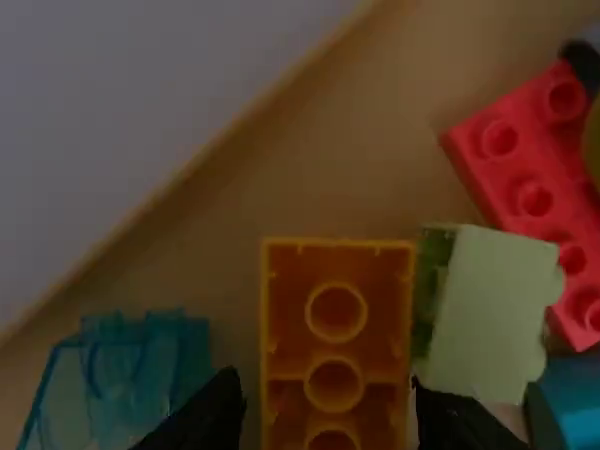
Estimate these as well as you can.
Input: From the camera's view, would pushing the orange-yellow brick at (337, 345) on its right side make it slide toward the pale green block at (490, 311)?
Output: no
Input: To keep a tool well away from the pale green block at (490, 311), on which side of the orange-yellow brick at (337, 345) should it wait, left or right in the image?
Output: left
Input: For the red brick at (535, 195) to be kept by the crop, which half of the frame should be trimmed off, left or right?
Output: left
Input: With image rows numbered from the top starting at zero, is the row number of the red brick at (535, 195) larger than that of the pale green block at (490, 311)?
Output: no
